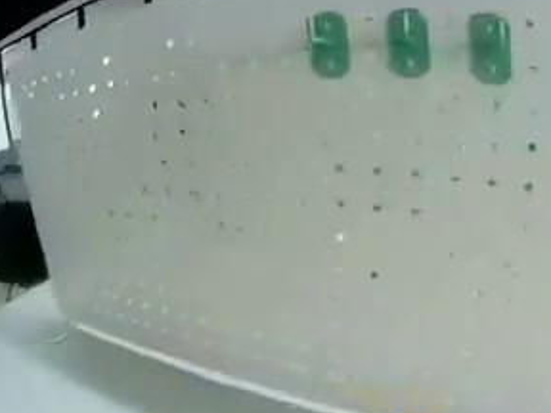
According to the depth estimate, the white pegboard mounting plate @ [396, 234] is 10.6 inches from the camera.
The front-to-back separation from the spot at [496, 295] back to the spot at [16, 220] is 76.9 inches.
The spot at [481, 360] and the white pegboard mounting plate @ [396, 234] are 4.7 inches apart.
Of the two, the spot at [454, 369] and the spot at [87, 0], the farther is the spot at [87, 0].
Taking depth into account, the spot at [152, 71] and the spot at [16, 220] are 96.1 inches apart.
